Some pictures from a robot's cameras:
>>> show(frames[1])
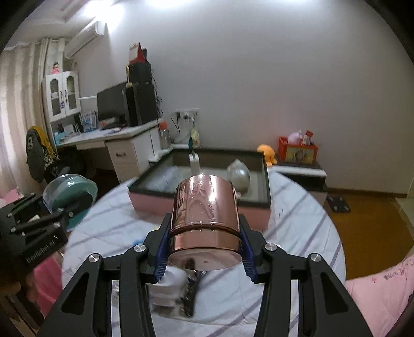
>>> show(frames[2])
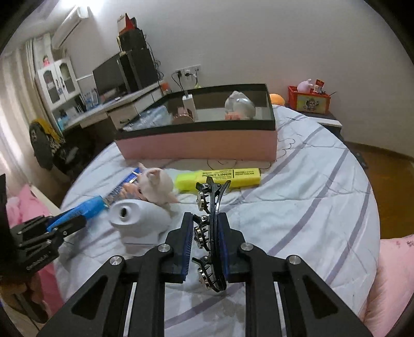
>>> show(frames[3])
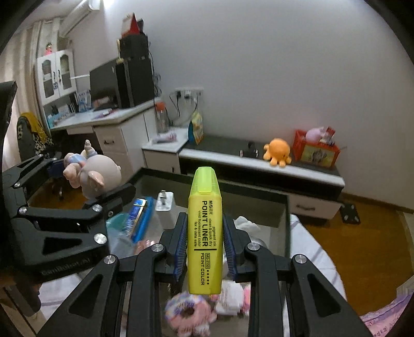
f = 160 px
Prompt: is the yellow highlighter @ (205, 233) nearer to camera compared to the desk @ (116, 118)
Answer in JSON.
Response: {"answer": true}

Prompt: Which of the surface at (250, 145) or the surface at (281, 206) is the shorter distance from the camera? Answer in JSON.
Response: {"answer": "surface at (281, 206)"}

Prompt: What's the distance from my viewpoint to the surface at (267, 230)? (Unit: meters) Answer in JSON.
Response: {"answer_m": 0.229}

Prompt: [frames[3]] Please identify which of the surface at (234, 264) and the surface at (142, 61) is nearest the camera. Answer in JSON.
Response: {"answer": "surface at (234, 264)"}

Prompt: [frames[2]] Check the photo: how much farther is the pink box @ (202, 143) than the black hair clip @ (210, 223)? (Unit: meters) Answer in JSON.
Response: {"answer_m": 0.106}

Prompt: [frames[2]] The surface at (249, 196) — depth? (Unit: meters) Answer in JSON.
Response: {"answer_m": 0.163}

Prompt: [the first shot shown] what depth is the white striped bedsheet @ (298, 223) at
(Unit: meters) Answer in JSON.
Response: {"answer_m": 0.246}

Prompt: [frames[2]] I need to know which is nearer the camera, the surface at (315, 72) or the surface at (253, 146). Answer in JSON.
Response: {"answer": "surface at (253, 146)"}

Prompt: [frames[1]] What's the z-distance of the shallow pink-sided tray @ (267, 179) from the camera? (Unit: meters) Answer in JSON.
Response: {"answer_m": 0.298}

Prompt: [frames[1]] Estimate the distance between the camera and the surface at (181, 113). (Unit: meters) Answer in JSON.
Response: {"answer_m": 1.383}

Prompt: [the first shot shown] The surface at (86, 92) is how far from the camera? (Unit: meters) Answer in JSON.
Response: {"answer_m": 1.517}

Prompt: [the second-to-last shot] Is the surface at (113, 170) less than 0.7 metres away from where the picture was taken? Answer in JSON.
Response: {"answer": true}

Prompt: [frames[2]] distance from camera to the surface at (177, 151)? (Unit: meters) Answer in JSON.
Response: {"answer_m": 0.236}

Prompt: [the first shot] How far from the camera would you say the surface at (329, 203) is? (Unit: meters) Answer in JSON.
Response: {"answer_m": 1.182}

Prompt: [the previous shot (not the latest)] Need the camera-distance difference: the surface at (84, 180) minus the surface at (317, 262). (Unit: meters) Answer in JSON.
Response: {"answer_m": 0.174}

